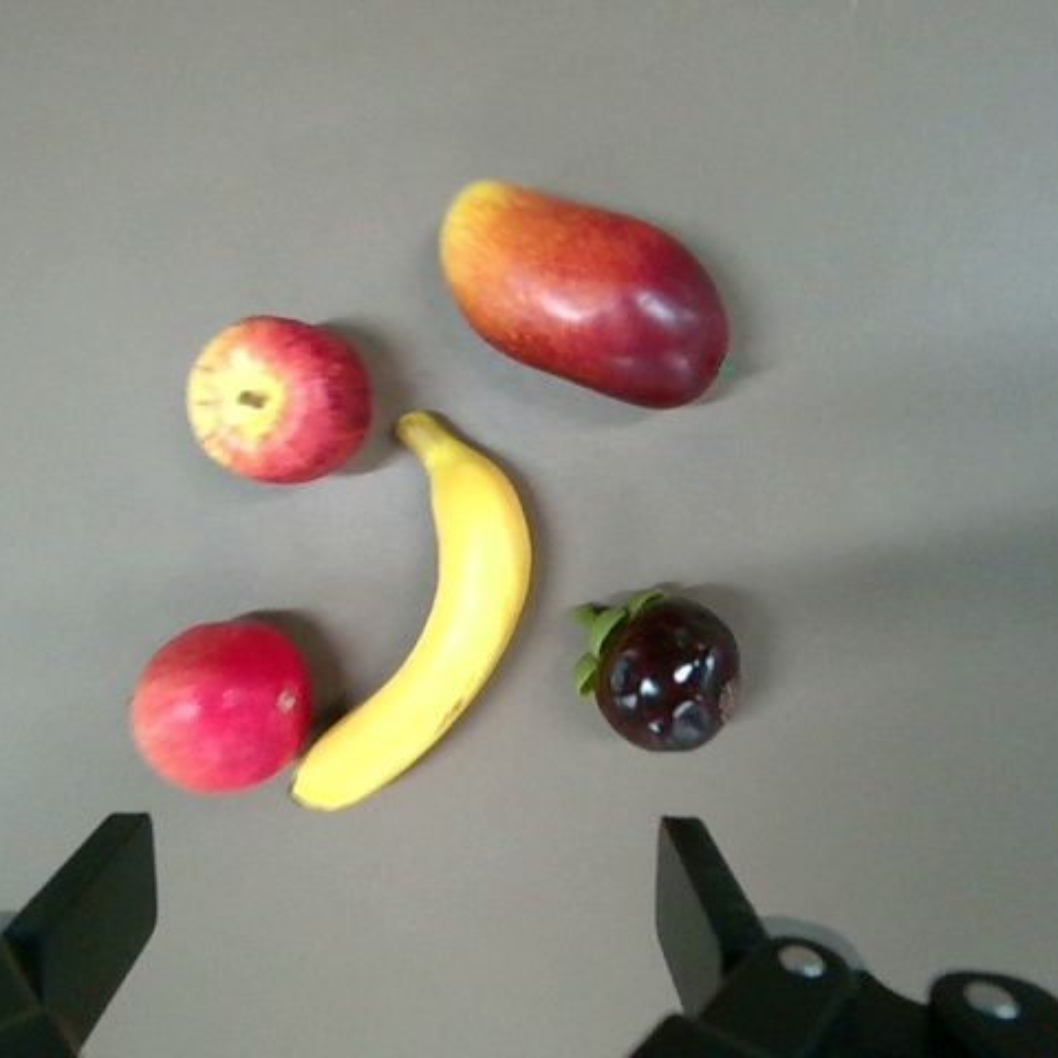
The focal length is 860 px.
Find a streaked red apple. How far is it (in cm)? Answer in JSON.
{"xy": [219, 710], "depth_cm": 36.3}
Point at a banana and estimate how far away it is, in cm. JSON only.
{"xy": [386, 732], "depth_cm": 37.2}
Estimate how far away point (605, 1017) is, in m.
0.41
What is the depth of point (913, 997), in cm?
35.7
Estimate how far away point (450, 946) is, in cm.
42.3
